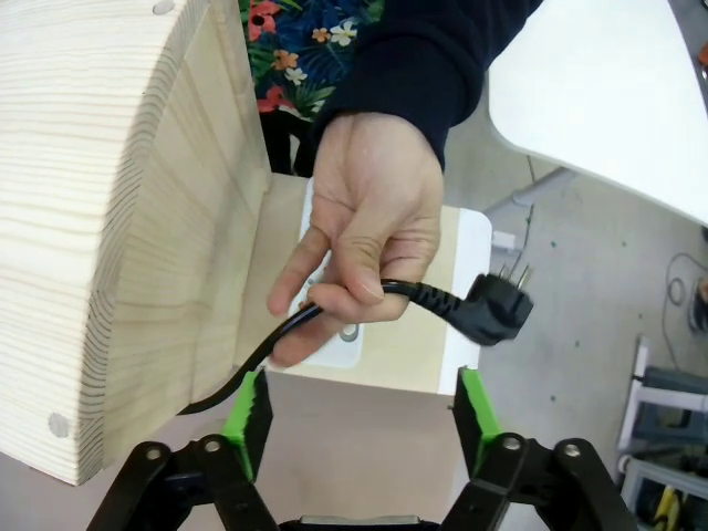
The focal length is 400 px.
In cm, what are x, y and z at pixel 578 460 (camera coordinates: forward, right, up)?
(8.5, 5.8, -4.8)

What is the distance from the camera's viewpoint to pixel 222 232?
254 mm

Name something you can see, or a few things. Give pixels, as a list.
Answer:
- cable (289,323)

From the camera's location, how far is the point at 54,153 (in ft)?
0.327

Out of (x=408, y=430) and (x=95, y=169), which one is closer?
(x=95, y=169)

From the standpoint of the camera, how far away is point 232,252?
30.0 cm

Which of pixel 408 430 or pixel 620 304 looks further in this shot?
pixel 620 304

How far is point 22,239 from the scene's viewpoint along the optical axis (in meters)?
0.096

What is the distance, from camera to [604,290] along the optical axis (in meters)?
1.456

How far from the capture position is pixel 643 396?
1.346 m

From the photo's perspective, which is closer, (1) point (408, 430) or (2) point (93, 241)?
(2) point (93, 241)

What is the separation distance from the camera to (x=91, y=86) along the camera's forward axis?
10.3cm

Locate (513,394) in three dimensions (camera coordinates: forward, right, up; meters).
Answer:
(1.355, 0.583, -0.438)

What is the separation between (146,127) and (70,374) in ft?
0.266

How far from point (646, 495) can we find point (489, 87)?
5.586ft

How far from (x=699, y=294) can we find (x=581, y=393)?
0.932 metres

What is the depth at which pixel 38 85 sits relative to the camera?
0.100 m

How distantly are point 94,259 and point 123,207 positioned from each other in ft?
0.066
